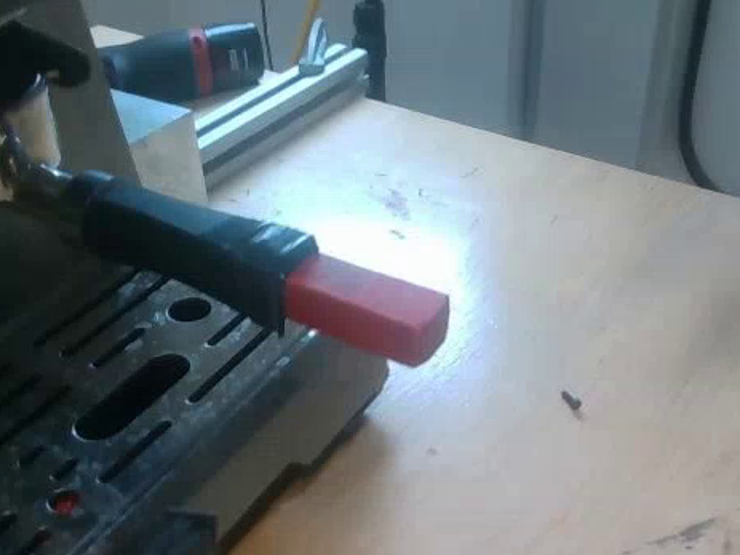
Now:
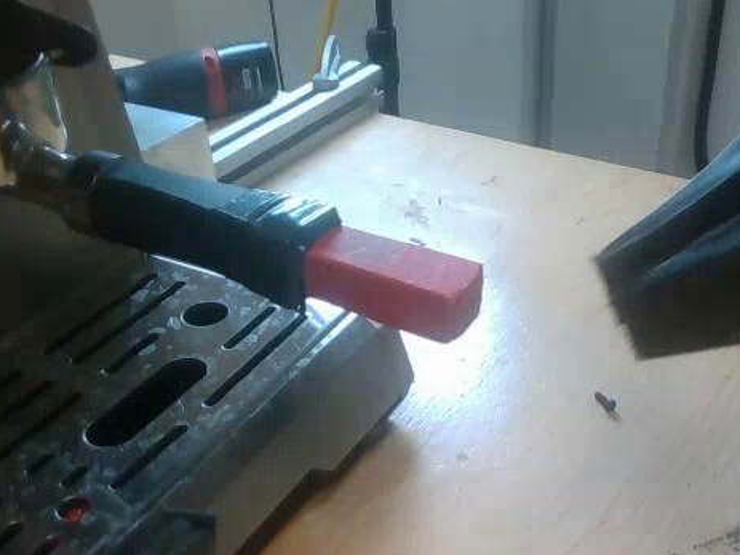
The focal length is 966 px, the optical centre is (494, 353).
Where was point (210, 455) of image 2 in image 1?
[193, 452]
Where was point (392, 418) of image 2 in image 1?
[366, 412]
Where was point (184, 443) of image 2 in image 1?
[169, 439]
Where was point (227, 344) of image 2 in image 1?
[210, 341]
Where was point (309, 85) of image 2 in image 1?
[295, 69]
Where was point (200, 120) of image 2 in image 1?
[188, 111]
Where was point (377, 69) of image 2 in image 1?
[364, 54]
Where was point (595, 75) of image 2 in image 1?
[581, 54]
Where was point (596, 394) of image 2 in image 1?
[563, 392]
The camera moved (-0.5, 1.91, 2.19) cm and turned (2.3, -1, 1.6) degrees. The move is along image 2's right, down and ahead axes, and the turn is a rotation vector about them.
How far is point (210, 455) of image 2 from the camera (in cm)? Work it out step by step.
Same point in image 1: (193, 452)
Lens distortion: small
With the camera's turn undone = (193, 452) rotated by (-2.3, 1, -1.6) degrees = (213, 499)
Disparity in y = 499 − 455 = 44 px
Pixels from centre = 499 − 353 = 146 px
Depth = (focal length × move down − pixels from centre × move ahead) / disparity = (966 × 1.91 − 146 × 2.19) / 44 = (1845.06 − 319.74) / 44 = 1525.32 / 44 = 34.7 cm
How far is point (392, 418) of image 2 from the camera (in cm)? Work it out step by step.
Same point in image 1: (366, 412)
Lens distortion: small
With the camera's turn undone = (366, 412) rotated by (-2.3, 1, -1.6) degrees = (385, 454)
Disparity in y = 454 − 418 = 36 px
Pixels from centre = 454 − 353 = 101 px
Depth = (focal length × move down − pixels from centre × move ahead) / disparity = (966 × 1.91 − 101 × 2.19) / 36 = (1845.06 − 221.19) / 36 = 1623.87 / 36 = 45.1 cm
